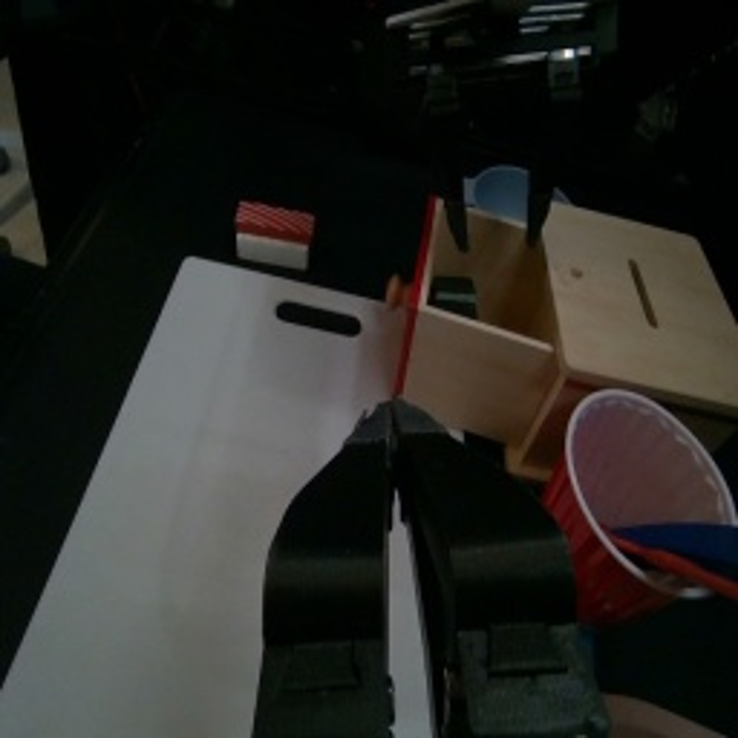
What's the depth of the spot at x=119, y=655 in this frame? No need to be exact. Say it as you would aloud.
twenty-three centimetres
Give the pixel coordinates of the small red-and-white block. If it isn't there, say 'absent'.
x=266, y=226
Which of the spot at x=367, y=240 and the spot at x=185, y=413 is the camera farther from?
the spot at x=367, y=240
